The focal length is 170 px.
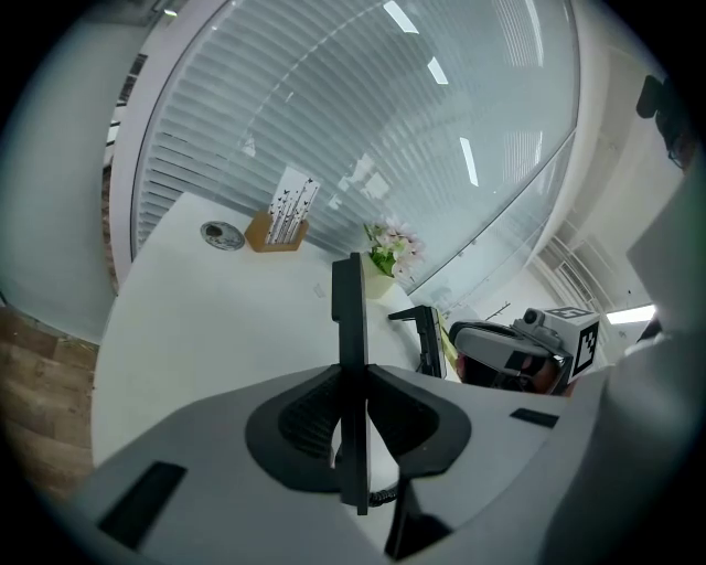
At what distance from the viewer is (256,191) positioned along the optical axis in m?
0.279

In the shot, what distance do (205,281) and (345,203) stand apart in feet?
1.105

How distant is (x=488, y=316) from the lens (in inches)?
111.44

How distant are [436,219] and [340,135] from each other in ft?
1.446

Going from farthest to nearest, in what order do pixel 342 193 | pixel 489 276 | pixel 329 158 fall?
1. pixel 489 276
2. pixel 342 193
3. pixel 329 158

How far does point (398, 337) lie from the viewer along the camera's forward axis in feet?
1.314

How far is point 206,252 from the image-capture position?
0.178 meters

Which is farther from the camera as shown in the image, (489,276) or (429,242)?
(489,276)

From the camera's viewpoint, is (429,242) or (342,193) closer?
(342,193)

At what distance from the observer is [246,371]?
0.431ft

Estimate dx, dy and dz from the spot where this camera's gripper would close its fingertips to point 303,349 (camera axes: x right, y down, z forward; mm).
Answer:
(-68, 29, 86)

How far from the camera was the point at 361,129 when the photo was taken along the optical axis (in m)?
0.260

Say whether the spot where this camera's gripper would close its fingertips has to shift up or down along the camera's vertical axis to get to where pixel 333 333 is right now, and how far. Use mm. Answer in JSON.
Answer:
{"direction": "down", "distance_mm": 25}

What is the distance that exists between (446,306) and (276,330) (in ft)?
5.417

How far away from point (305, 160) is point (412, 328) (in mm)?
529

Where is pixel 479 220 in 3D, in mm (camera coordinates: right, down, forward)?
(595, -297, 645)

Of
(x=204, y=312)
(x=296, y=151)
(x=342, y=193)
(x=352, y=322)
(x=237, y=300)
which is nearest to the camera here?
(x=352, y=322)

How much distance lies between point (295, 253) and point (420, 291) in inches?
31.95

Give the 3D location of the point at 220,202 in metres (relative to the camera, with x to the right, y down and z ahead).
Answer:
(-0.261, -0.160, 0.259)

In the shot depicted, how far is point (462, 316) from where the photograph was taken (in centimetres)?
102.4

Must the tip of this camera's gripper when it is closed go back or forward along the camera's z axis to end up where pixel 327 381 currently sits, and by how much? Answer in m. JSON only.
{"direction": "back", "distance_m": 0.024}

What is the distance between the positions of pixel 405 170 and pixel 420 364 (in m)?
0.485

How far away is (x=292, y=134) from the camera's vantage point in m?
0.228

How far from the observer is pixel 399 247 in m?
0.319

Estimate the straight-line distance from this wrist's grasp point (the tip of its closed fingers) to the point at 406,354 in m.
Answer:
0.304

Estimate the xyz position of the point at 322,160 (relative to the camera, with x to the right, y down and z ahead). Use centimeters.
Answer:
(-5.9, -24.5, 28.7)

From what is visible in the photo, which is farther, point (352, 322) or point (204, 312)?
point (204, 312)
